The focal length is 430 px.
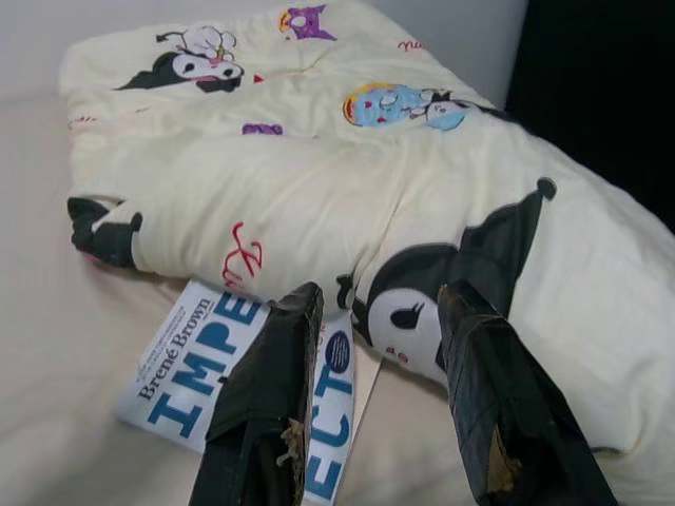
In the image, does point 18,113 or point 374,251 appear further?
point 18,113

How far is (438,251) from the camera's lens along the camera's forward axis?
298 mm

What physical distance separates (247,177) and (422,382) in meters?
0.226

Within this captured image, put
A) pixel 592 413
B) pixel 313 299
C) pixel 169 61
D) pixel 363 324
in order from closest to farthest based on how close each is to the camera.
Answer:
1. pixel 313 299
2. pixel 592 413
3. pixel 363 324
4. pixel 169 61

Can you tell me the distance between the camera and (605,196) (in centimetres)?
31.9

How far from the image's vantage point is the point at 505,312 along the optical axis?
28.0 cm

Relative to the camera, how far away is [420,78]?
685 millimetres

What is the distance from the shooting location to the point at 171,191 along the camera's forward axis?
37.8 centimetres

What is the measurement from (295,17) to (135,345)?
26.13 inches

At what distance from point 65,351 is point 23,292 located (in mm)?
110

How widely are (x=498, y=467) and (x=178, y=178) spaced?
36.4 centimetres

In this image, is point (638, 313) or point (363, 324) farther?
point (363, 324)

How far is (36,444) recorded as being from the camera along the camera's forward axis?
13.78 inches

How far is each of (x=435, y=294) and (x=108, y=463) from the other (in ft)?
0.939

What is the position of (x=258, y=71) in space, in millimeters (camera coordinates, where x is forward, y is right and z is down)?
(706, -130, -289)

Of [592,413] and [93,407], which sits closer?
[592,413]

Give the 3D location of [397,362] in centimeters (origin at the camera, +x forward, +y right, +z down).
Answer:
(33.7, 4.7, 9.1)

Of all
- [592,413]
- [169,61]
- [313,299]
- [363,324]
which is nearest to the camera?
[313,299]

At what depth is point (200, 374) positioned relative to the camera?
1.200 ft

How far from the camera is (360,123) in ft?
1.936

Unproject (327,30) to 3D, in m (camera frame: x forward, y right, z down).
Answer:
(0.785, -0.019, -0.396)

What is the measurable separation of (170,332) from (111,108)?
417mm

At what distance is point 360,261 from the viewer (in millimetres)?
309
